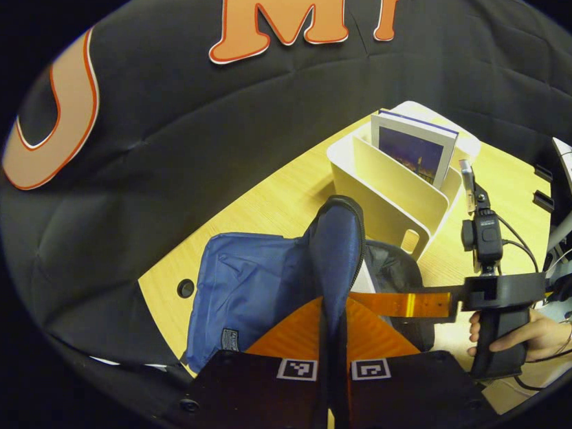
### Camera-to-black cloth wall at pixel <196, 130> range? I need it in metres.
0.396

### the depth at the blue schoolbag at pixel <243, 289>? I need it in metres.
0.362

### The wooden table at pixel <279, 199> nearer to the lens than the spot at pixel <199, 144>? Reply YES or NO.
NO

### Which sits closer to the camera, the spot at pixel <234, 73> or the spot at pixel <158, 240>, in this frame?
spot at pixel <234, 73>

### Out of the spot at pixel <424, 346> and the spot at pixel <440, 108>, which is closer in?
spot at pixel <424, 346>

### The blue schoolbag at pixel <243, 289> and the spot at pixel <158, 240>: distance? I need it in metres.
0.336

